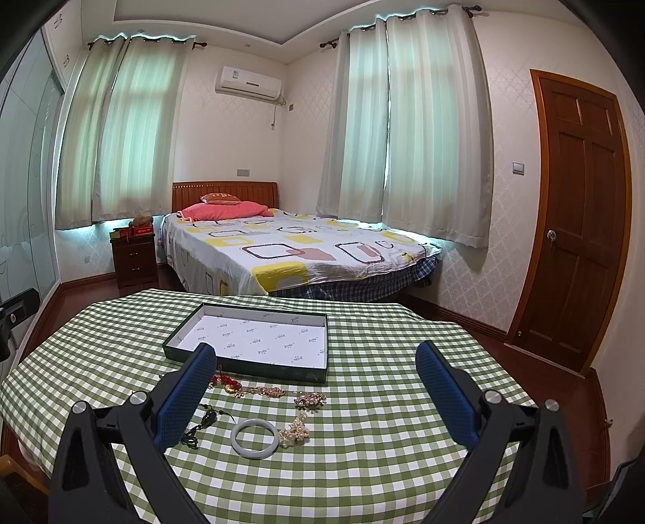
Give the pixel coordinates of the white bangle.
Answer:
(255,438)

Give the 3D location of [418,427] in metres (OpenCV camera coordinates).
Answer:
(0.167, 0.238, 0.313)

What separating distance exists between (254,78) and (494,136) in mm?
2713

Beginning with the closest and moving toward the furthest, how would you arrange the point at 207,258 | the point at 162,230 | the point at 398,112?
the point at 207,258, the point at 398,112, the point at 162,230

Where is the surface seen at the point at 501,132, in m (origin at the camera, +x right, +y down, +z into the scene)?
(1.289, -0.993, 1.094)

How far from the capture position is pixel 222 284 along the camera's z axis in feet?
3.195

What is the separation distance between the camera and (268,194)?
10.010 ft

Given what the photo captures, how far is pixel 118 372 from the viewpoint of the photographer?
351 mm

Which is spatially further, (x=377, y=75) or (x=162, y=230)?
(x=162, y=230)

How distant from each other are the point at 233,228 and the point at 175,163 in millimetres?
1426

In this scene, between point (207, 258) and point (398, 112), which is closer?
point (207, 258)

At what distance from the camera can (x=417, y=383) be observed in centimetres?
41.8

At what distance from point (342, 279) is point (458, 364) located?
65.1 centimetres

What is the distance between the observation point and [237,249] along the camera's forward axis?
1.036m

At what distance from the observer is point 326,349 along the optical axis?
0.483 m

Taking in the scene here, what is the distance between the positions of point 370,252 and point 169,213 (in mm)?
2086

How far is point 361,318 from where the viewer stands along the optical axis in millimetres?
651

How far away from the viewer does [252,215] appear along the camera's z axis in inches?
95.71
